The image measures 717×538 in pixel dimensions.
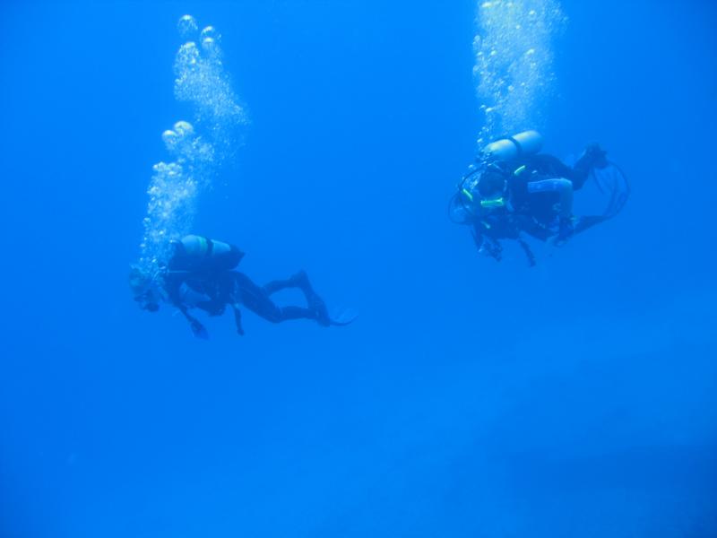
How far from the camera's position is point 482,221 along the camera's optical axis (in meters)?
6.07

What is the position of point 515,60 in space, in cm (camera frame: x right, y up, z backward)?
(588, 779, -1767)

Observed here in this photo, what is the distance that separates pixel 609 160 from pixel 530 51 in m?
13.4

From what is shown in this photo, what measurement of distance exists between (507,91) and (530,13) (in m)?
6.35

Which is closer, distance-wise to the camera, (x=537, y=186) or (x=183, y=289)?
(x=537, y=186)

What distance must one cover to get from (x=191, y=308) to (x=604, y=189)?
6.46 m

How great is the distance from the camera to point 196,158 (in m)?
18.0

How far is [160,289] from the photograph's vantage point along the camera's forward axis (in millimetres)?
6695

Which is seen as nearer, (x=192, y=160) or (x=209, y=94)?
(x=192, y=160)

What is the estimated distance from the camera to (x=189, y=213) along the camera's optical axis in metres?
13.2

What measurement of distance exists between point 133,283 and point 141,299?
0.24 metres

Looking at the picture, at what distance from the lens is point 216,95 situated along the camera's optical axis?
23469 millimetres

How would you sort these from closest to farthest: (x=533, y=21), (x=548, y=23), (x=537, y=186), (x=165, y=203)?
(x=537, y=186) < (x=165, y=203) < (x=533, y=21) < (x=548, y=23)

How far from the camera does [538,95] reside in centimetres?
1664

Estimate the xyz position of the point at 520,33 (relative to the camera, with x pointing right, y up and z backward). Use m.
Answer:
(6.73, 9.79, -19.67)

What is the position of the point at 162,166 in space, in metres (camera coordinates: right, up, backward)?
(-6.25, 3.28, -15.10)

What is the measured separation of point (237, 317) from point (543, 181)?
14.7ft

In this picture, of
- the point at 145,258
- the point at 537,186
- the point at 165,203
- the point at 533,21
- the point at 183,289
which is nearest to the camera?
the point at 537,186

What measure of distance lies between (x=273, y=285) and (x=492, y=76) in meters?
11.0

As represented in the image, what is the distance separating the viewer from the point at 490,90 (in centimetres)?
1623

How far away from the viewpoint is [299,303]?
30250 mm

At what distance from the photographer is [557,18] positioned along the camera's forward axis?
48.2 m

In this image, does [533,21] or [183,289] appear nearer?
[183,289]
